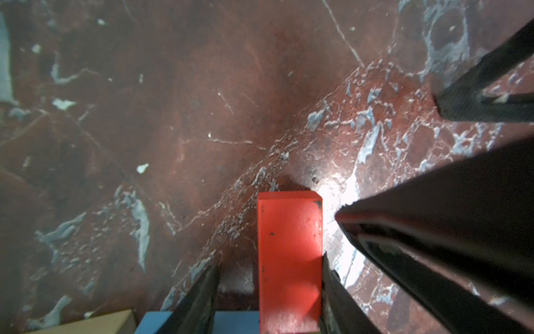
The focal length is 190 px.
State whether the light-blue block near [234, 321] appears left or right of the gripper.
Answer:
left
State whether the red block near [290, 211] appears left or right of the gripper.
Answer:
right
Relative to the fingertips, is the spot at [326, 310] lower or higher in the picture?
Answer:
lower
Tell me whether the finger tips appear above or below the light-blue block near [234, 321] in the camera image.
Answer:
above
